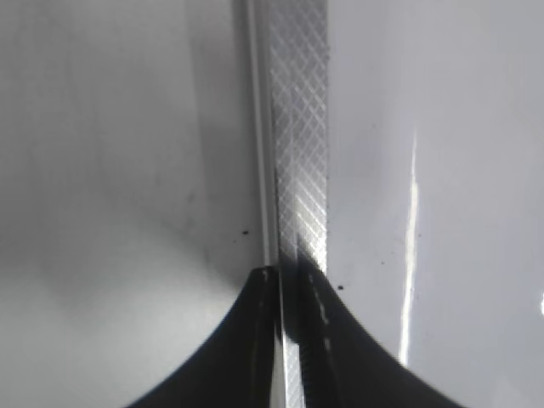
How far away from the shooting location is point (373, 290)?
0.431 ft

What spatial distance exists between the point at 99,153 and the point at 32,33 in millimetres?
27

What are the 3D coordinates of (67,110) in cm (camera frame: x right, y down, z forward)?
(-4.4, -1.7, 9.2)

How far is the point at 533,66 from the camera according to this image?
0.122 meters

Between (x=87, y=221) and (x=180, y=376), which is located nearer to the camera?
(x=180, y=376)

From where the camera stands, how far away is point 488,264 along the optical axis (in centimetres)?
14.3

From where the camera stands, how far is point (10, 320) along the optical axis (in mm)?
103

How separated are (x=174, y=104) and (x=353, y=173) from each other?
2.01 inches

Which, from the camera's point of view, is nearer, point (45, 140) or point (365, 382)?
point (365, 382)

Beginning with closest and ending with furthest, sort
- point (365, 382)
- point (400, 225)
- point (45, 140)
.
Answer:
point (365, 382)
point (45, 140)
point (400, 225)

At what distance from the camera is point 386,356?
0.076 meters

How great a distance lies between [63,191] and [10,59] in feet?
0.097

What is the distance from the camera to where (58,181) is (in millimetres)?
96

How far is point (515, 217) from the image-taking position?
13.9cm

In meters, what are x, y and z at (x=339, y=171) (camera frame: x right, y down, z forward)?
(0.018, -0.005, 0.114)

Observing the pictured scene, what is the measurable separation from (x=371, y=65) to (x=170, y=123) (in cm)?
5.3

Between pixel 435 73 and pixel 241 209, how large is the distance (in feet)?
0.209

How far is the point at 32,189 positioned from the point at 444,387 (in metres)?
0.153

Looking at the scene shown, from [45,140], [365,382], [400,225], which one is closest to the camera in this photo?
[365,382]

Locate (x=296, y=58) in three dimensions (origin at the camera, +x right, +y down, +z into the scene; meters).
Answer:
(0.006, -0.031, 0.098)

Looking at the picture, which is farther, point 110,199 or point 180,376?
point 110,199

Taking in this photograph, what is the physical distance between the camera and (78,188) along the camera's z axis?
0.320 ft

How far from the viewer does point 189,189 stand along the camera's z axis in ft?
0.344
